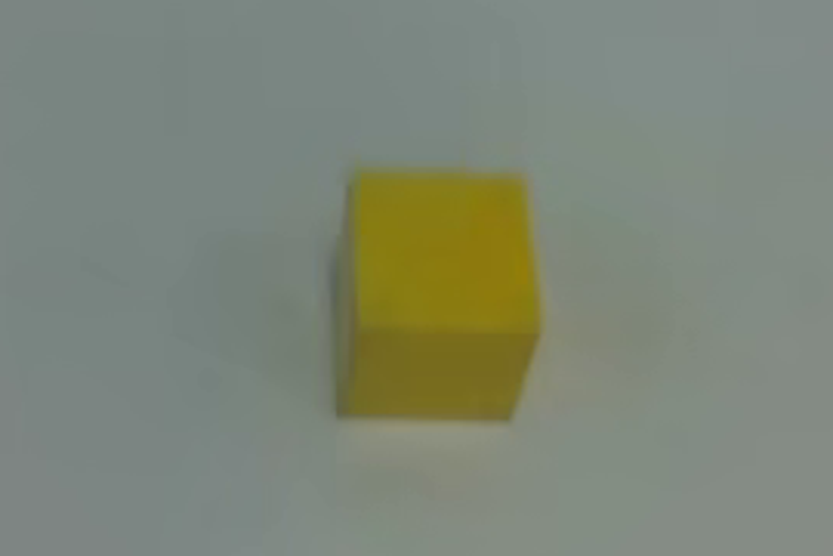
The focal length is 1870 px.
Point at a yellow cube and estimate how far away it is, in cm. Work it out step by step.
Location: (439, 285)
Edge pixels: (438, 171), (438, 418)
Apparent span = 418 - 171 = 247 px
Actual span ≈ 5.3 cm
Distance = focal length * actual span / apparent span = 1870 * 5.3 / 247 = 40.1 cm
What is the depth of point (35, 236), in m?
0.420
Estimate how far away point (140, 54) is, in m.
0.455
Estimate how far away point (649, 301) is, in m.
0.430
